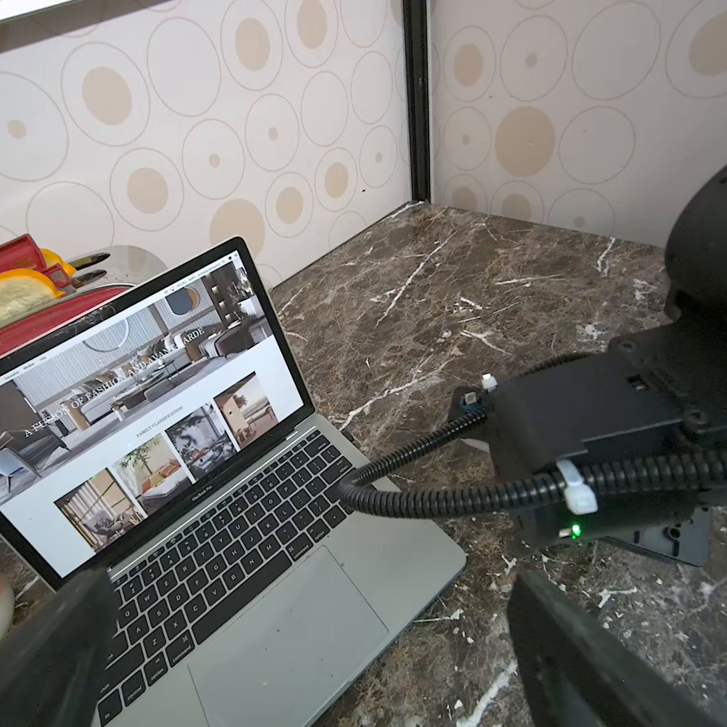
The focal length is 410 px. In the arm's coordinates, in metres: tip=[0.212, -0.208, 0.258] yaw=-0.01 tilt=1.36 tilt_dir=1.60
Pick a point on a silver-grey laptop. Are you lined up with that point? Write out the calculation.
Silver-grey laptop: at (235, 567)
Spot straight below the gripper: below the picture
Gap right in the picture ≈ -0.117 m
Gap up in the picture ≈ 0.132 m
Picture right, in the arm's axes = (cos(yaw), sin(yaw)) = (cos(-0.01), sin(-0.01)) = (1.000, -0.010)
Picture up, in the arm's axes = (-sin(yaw), cos(yaw)) = (0.010, 1.000)
Move = gap right × picture right + gap up × picture up = -0.117 × (1.000, -0.010) + 0.132 × (0.010, 1.000) = (-0.116, 0.133) m
Goal = tip + move = (0.212, -0.208) + (-0.116, 0.133) = (0.096, -0.075) m
Distance to move = √((-0.116)² + 0.133²) = 0.176 m
Lined up (within 0.02 m)? 0.176 ≥ 0.02, so no
